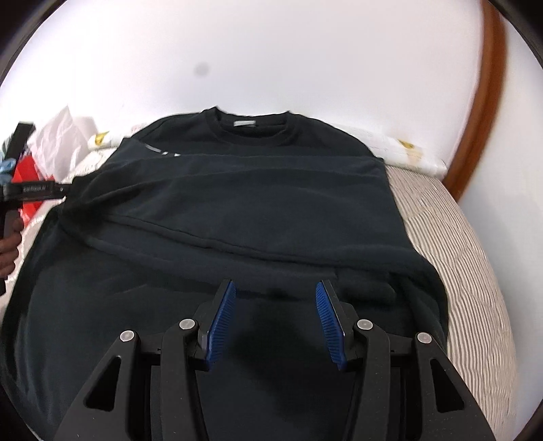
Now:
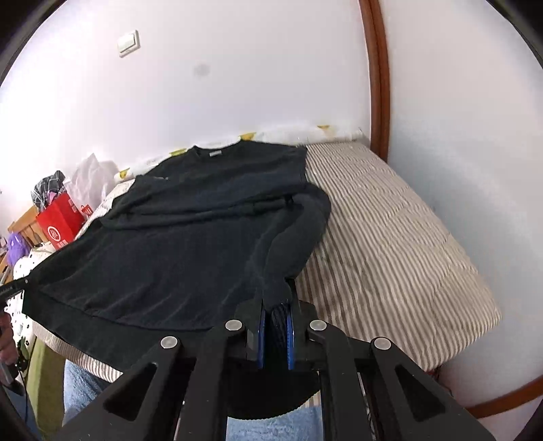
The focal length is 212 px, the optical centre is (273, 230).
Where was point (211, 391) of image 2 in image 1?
on the gripper
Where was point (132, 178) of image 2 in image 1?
[111, 147]
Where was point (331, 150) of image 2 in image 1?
[413, 183]
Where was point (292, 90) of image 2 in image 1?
[381, 76]
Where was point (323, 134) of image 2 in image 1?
[405, 156]
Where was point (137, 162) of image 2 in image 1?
[121, 125]
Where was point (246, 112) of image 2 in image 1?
[305, 84]
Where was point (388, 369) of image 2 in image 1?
on the gripper
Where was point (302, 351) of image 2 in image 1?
on the gripper
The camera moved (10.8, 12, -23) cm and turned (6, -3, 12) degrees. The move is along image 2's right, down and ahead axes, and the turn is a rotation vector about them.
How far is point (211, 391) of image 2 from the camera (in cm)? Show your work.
Match in image 1: it moves with the camera, so can't triangulate
Estimated depth ≈ 4.6 cm
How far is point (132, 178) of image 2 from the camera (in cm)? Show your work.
Match in image 1: (111, 147)
Lens distortion: too large to triangulate
Estimated depth ≈ 65.6 cm
